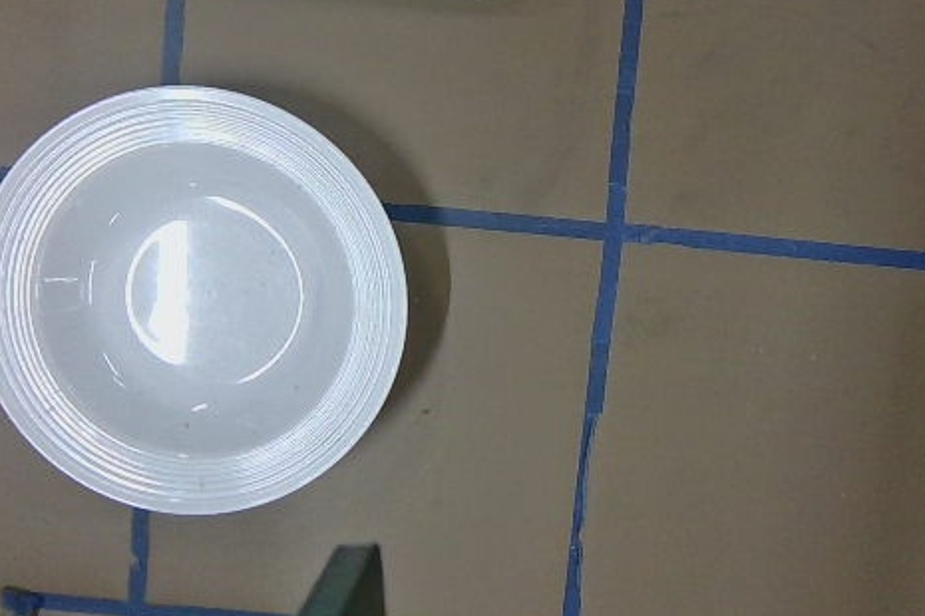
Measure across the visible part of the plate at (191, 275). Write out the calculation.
Actual span ≈ 22.3 cm
Edge pixels: (187, 88), (187, 513)
Span in the image = 513 - 88 = 425 px
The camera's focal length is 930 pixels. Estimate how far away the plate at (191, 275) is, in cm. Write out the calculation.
Distance from the camera = focal length * actual span / span in the image = 930 * 22.3 / 425 = 48.8 cm
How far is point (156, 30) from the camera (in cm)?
49.6
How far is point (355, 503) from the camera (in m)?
0.521
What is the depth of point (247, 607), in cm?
52.5
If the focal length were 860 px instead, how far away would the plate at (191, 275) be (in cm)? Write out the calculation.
Distance from the camera = focal length * actual span / span in the image = 860 * 22.3 / 425 = 45.1 cm
